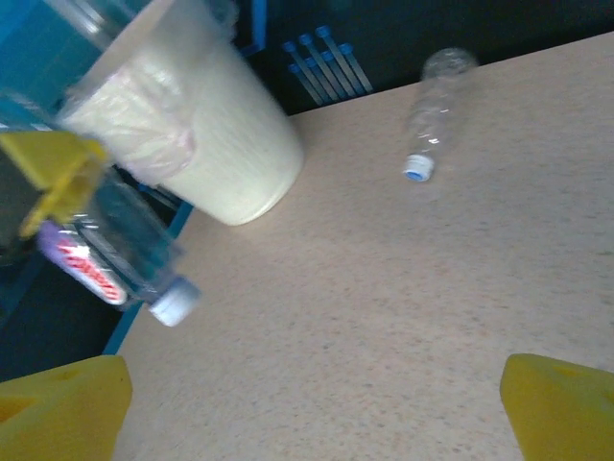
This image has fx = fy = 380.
the bottle at <436, 101> left/right of gripper: Right.
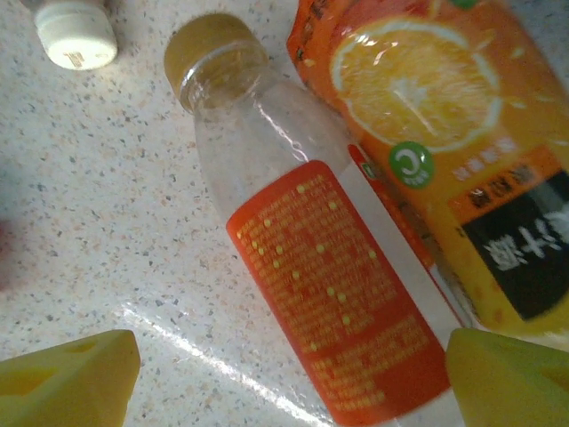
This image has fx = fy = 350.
the red-orange label at <342, 302> left/right of gripper: Right.
